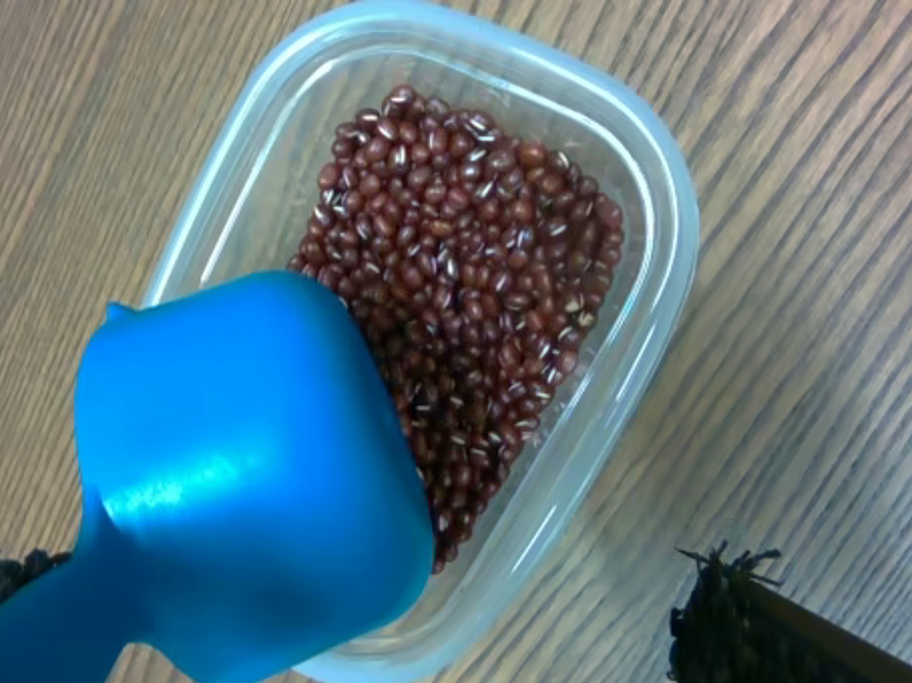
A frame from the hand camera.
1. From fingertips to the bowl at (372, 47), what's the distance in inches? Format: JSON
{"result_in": 4.9}
